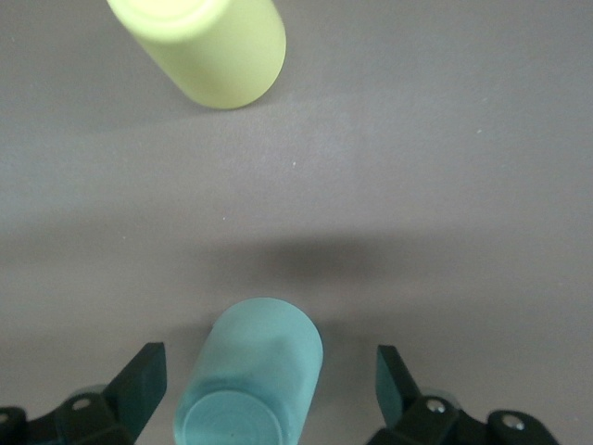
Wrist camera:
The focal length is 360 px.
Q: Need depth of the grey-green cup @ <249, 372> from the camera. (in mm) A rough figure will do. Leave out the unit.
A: 151
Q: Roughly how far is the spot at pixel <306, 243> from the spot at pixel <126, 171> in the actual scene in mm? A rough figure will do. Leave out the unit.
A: 126
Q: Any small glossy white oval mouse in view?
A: Nope
